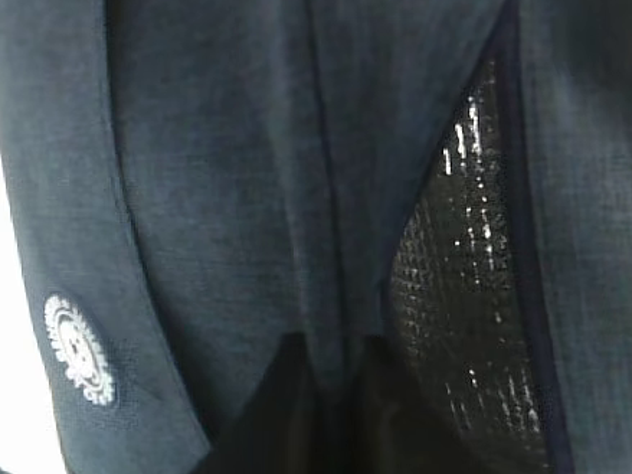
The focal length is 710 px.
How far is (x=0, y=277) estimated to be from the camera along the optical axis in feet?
1.26

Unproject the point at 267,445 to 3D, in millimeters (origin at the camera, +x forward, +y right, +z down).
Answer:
(85, -6, 24)

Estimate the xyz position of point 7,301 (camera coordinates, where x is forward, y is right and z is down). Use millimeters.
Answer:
(386, -165, 34)

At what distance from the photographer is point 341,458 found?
0.10 metres

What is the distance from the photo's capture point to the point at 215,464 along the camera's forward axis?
0.267 ft

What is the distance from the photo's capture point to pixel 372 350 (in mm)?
108

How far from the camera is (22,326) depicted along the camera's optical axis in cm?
38.7

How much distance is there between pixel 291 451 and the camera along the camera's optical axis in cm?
8.4

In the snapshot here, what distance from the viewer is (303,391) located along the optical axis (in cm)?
9.7

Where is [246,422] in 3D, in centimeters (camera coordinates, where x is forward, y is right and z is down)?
(9.1, -0.9, 2.3)

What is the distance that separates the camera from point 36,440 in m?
0.39

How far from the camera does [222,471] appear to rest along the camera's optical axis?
0.261ft

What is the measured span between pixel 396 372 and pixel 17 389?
341 mm
